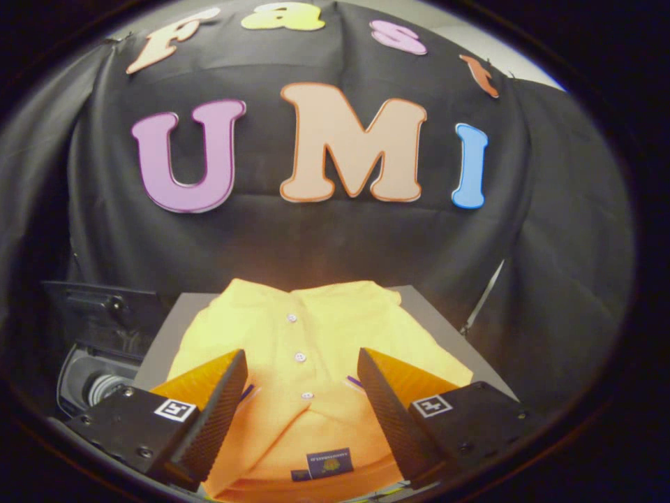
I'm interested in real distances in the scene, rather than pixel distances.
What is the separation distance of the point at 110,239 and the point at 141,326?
36.6cm

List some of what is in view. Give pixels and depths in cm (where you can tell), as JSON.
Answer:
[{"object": "yellow shirt", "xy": [308, 363]}, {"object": "grey table", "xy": [167, 328], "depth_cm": 20.5}]

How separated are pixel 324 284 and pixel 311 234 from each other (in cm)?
16.0

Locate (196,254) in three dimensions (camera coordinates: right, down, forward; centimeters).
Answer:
(-34.0, 0.6, 49.1)

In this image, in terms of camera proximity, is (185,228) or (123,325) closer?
(123,325)

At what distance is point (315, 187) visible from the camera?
464 millimetres

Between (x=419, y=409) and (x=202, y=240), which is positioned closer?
(x=419, y=409)

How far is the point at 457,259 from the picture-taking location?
65.1cm

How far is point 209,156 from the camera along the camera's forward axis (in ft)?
1.30

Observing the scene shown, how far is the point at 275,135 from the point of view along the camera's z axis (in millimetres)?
401

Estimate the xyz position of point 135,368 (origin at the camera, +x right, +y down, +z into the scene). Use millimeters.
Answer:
(-417, 288, 282)

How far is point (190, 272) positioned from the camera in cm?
50.7

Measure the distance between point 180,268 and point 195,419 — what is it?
1.859 ft

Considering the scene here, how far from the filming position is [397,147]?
17.73 inches

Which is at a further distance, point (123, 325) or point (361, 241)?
point (361, 241)

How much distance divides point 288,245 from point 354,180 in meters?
0.23

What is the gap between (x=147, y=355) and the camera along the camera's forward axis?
0.15 metres

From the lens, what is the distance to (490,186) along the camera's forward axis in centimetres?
56.7
